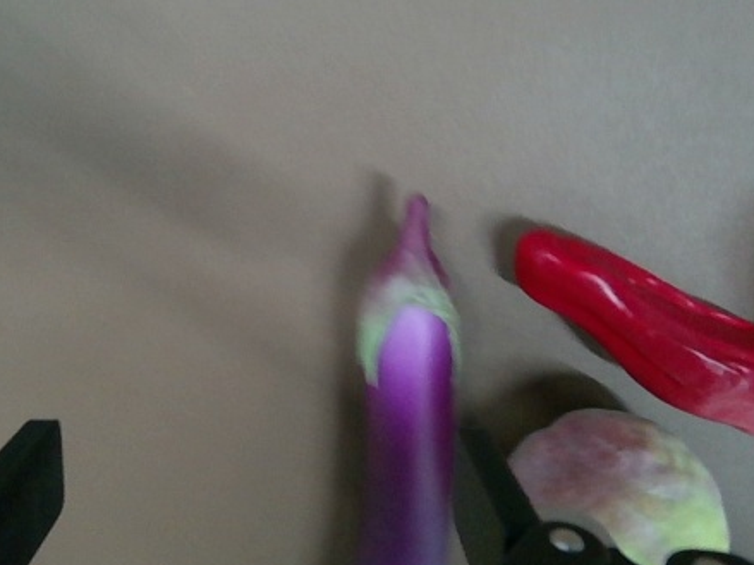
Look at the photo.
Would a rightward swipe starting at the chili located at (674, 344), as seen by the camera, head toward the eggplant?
no
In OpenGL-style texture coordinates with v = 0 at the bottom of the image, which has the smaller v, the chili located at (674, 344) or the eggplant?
the eggplant
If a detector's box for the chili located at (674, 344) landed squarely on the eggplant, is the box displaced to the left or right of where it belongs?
left
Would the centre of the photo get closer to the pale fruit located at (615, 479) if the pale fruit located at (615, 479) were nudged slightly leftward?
yes
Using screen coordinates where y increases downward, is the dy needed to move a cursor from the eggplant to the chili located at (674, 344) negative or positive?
negative
